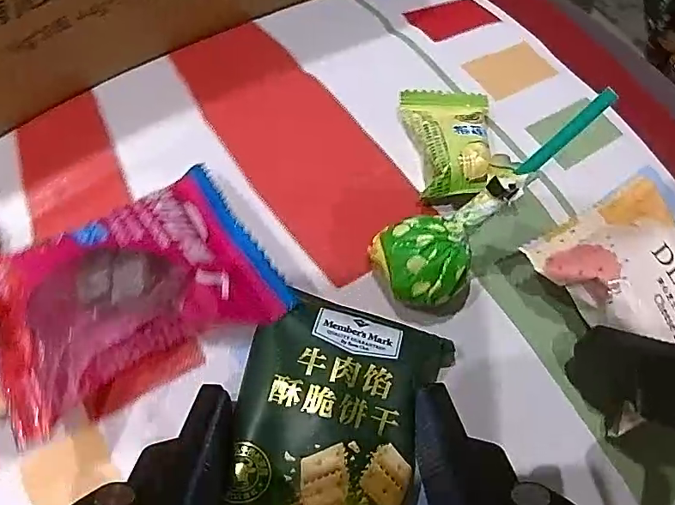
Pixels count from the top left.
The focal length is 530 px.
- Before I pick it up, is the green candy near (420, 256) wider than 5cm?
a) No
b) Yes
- a) No
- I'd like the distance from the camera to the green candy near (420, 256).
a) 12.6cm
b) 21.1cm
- a) 12.6cm
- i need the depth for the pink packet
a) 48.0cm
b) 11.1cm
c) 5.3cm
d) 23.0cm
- b) 11.1cm
